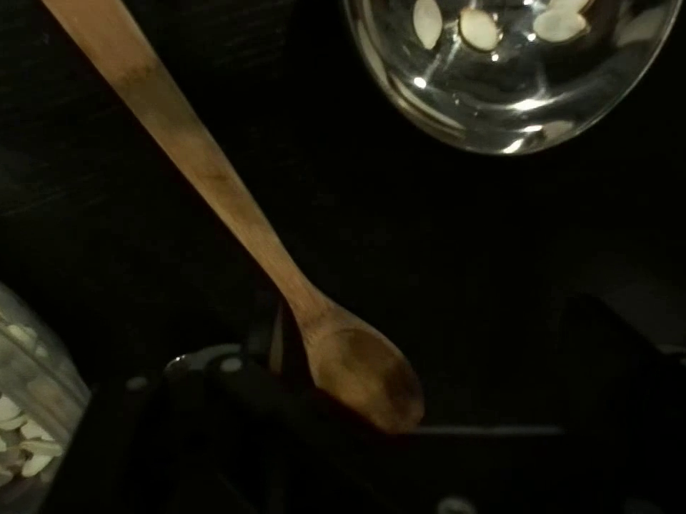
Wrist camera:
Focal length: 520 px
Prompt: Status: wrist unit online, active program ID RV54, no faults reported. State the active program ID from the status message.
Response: RV54

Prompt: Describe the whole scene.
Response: A wooden spoon lies diagonally across a dark surface in dim light. A clear, shiny bowl holding a few pale seeds is at the top right, and a see-through bag with more of them is at the lower left. Dark parts that look like a gripper cover the bottom of the view.

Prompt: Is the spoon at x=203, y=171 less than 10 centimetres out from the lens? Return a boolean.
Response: false

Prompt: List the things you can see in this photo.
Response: Wooden spoon, clear bowl, pale seeds, clear bag, black gripper

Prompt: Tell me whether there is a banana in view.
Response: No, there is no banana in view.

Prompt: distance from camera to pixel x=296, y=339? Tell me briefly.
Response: I'd say 25.4 centimetres.

